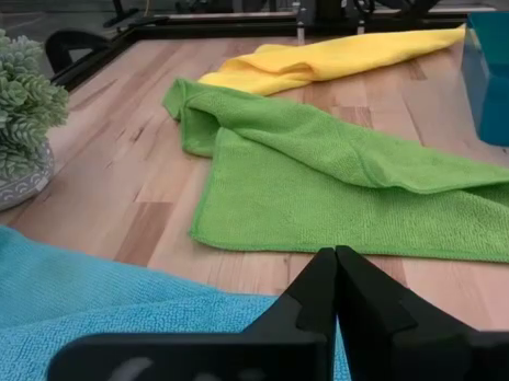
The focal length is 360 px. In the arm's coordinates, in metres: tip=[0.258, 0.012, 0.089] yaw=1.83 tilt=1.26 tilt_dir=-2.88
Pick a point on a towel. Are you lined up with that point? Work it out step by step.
Towel: pixel (36, 295)
Where the gripper would land if it went straight down: below the picture
Gap right in the picture: about -0.173 m
Gap up in the picture: about 0.059 m
Picture right, in the arm's axes = (cos(yaw), sin(yaw)) = (cos(1.83), sin(1.83)) = (-0.256, 0.967)
Picture up, in the arm's axes = (-sin(yaw), cos(yaw)) = (-0.967, -0.256)
Move = gap right * picture right + gap up * picture up = -0.173 * (-0.256, 0.967) + 0.059 * (-0.967, -0.256) = (-0.013, -0.182) m
Target = tip + move = (0.258, 0.012) + (-0.013, -0.182) = (0.245, -0.170) m
Length of the move = sqrt((-0.013)^2 + (-0.182)^2) = 0.182 m
Lined up (within 0.02 m)? 0.182 >= 0.02, so no
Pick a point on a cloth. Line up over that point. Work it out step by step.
Cloth: pixel (319, 184)
Where the gripper would land if it went straight down: below the picture
Gap right in the picture: about 0.004 m
Gap up in the picture: about 0.174 m
Picture right, in the arm's axes = (cos(yaw), sin(yaw)) = (cos(1.83), sin(1.83)) = (-0.256, 0.967)
Picture up, in the arm's axes = (-sin(yaw), cos(yaw)) = (-0.967, -0.256)
Move = gap right * picture right + gap up * picture up = 0.004 * (-0.256, 0.967) + 0.174 * (-0.967, -0.256) = (-0.169, -0.041) m
Target = tip + move = (0.258, 0.012) + (-0.169, -0.041) = (0.089, -0.029) m
Length of the move = sqrt((-0.169)^2 + (-0.041)^2) = 0.174 m
Lined up before the move (within 0.02 m)? 0.174 >= 0.02, so no
